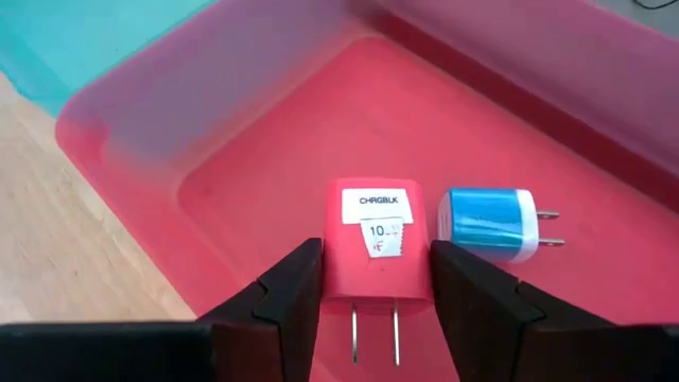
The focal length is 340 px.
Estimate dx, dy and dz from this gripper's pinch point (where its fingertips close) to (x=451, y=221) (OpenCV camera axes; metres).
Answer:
(0.036, -0.007, 0.035)

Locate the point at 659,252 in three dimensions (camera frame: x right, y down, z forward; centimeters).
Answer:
(15.1, 2.8, 16.1)

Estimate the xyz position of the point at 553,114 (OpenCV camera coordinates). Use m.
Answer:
(0.111, -0.042, 0.178)

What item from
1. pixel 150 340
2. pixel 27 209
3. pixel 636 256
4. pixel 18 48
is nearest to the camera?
pixel 150 340

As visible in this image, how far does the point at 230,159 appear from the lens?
0.19 m

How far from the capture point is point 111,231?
0.18 meters

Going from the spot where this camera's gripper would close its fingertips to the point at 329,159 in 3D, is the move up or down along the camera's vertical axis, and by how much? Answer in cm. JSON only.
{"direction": "up", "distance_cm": 3.7}

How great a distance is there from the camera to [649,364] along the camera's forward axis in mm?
37

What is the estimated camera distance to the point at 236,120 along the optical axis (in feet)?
0.65

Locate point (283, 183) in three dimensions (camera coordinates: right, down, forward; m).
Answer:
(-0.031, -0.006, 0.187)

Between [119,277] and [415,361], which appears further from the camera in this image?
[119,277]

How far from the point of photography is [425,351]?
0.487ft

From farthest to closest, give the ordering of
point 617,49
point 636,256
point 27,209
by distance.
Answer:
point 27,209 → point 636,256 → point 617,49

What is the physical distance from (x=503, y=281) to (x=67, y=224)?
211mm

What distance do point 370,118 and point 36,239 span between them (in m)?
0.19

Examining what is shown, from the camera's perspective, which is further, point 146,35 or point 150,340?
point 146,35

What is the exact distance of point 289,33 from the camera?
19.0 cm

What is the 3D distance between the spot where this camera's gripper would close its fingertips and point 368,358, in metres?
0.07

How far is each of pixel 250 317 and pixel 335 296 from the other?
39 mm

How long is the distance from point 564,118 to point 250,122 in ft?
0.56

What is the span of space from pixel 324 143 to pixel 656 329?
6.73 inches

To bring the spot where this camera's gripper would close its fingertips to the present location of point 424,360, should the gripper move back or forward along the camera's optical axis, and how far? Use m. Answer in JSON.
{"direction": "forward", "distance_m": 0.038}

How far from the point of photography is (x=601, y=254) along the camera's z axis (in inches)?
6.41

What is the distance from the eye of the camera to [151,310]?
16.1 cm

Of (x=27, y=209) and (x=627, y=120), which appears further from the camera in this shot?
(x=27, y=209)

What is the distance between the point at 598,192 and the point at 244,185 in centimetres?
18.6

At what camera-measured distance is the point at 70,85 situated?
0.22 m
